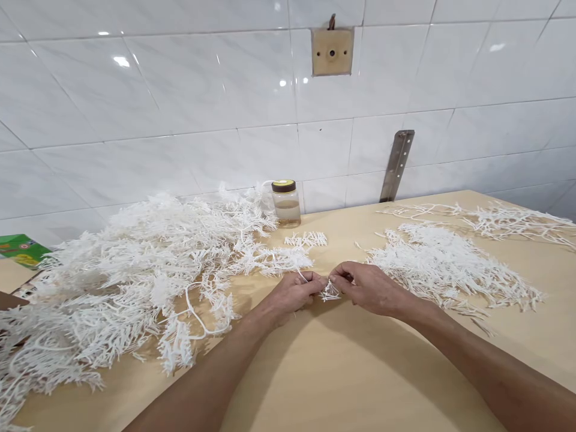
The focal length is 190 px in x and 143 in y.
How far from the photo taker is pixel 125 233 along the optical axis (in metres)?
0.399

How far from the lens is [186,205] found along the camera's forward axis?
1.593 feet

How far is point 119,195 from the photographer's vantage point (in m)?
0.519

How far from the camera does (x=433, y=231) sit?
47.1cm

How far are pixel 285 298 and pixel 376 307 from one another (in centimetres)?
12.9

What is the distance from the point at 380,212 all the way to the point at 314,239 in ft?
0.885

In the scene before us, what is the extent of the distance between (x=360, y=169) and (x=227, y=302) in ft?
1.898

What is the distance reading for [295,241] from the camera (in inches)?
20.05

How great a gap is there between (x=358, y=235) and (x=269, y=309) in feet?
1.141

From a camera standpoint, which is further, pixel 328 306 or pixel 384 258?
pixel 384 258

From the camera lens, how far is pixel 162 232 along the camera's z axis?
366 millimetres

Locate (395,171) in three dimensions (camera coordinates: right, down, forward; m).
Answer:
(0.345, -0.191, 0.609)

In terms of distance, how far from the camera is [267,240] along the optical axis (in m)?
0.539

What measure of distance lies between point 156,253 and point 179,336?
0.193m

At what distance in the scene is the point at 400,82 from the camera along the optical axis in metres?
0.445

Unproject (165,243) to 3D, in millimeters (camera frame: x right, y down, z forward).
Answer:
(-253, 75, 393)

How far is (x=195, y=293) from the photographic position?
392 millimetres

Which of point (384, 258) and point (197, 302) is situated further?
point (384, 258)

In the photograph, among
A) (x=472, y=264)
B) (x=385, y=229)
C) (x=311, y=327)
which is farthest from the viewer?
(x=385, y=229)

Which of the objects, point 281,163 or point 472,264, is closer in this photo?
point 472,264

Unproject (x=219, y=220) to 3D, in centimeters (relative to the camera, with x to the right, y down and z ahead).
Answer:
(-17.0, 1.4, 47.8)

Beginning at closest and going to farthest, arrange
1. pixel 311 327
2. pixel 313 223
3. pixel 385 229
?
1. pixel 311 327
2. pixel 385 229
3. pixel 313 223

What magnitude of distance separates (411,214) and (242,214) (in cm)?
52.4
